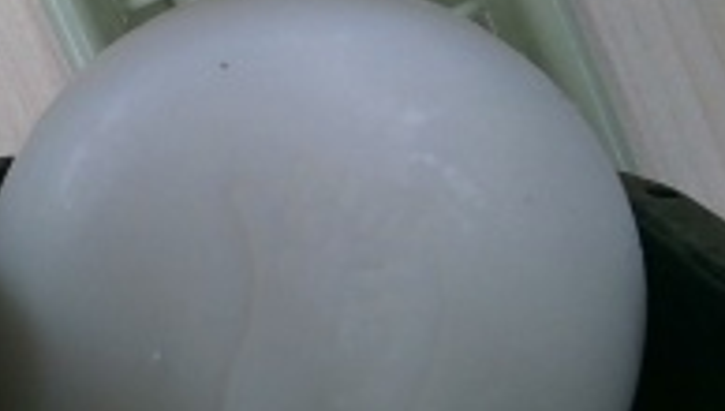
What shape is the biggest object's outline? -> Rounded, like a circle
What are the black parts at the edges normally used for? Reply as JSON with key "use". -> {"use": "gripping objects"}
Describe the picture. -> A smooth, whitish rounded object fills most of the close-up view, with dark parts at the sides and a pale green item and a light wood-look surface behind it.
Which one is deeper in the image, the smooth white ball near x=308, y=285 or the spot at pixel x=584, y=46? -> the spot at pixel x=584, y=46
